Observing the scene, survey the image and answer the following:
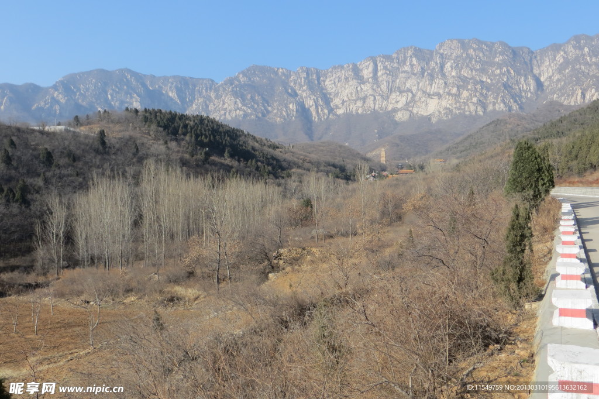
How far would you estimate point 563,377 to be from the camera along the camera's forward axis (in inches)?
132

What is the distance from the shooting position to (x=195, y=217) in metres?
38.1

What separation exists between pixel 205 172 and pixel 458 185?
4017 cm

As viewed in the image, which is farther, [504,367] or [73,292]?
[73,292]

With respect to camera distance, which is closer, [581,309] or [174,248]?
[581,309]

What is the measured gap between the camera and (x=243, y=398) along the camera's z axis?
5.96 m

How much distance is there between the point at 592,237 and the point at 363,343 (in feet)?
40.0

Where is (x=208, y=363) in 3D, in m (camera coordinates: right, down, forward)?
(-1.75, 3.16, 6.74)

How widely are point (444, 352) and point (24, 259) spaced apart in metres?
39.4

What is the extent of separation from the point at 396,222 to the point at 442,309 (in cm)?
3534

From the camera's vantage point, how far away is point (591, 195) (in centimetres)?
3300

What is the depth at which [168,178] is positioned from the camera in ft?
133

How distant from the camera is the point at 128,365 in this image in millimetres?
7793

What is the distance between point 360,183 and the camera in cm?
3909

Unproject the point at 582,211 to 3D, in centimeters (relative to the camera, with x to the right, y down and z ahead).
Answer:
(1726, 73, 2134)

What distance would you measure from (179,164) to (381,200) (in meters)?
30.5

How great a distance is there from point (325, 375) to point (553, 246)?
1003 cm

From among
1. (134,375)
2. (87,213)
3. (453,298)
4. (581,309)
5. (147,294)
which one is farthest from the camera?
(87,213)

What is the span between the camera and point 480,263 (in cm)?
985

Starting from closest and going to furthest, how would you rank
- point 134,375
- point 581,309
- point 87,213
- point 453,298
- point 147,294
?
1. point 581,309
2. point 453,298
3. point 134,375
4. point 147,294
5. point 87,213

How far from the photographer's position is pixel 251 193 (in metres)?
42.1

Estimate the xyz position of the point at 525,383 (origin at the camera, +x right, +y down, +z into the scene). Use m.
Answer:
(3.04, 2.48, 4.71)

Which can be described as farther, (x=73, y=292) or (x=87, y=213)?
(x=87, y=213)
